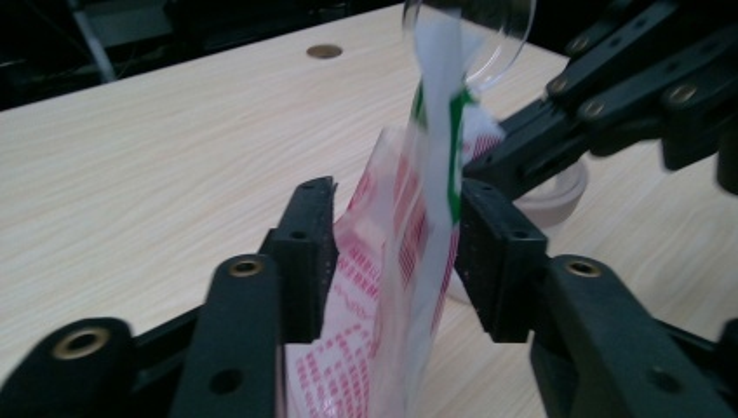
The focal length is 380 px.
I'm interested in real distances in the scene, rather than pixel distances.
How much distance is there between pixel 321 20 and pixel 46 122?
1.040 metres

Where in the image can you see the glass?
(486, 44)

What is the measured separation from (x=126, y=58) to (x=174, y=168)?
1.753m

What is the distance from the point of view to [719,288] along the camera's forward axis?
25.8 centimetres

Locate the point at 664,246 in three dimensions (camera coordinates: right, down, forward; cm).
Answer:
(22.5, 2.9, 28.3)

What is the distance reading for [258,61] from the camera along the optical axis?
1.603 ft

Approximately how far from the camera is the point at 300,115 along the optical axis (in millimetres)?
398

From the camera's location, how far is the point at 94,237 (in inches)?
10.82

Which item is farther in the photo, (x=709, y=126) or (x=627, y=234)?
(x=627, y=234)

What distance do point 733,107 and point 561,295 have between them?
0.110m

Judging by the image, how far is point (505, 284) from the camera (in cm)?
7.8

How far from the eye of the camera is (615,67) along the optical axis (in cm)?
14.2

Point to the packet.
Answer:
[392, 253]

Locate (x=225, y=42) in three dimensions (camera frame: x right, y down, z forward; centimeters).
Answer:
(-40.8, -47.7, 107.9)

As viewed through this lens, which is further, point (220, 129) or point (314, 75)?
point (314, 75)

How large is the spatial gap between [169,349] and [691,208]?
39.6 centimetres

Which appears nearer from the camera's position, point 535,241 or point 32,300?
point 535,241

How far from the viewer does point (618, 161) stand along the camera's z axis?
357mm

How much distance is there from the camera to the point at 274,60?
492 mm
